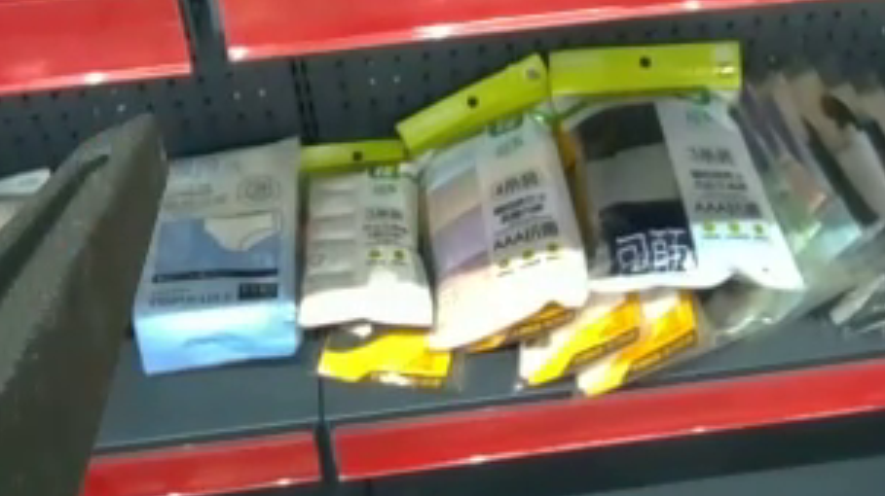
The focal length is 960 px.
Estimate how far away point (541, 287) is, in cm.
66.4
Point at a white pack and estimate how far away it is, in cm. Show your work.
Pixel: (363, 269)
Edges: (305, 235), (419, 232)
Size in pixels = √((419 - 305)² + (235 - 232)²) = 114 px
Physical size ≈ 8.7 cm
Depth = focal length · physical size / size in pixels = 960 · 8.7 / 114 = 73.3 cm
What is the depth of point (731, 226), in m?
0.66
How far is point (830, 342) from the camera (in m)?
0.69
